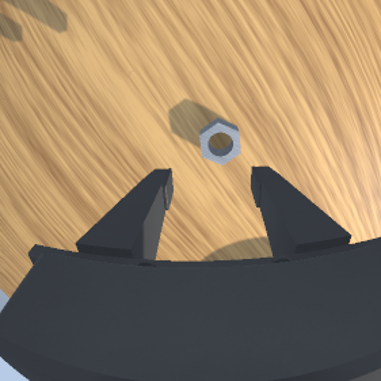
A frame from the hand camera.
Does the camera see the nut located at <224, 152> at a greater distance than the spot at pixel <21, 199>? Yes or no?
No.

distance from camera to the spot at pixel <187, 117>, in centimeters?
About 20.9 centimeters.

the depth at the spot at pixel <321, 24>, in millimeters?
About 158 millimeters.

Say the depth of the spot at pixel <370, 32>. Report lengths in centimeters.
About 15.4 centimeters.

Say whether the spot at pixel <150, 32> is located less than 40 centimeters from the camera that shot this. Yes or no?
Yes.

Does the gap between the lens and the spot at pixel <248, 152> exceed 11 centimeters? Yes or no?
Yes.

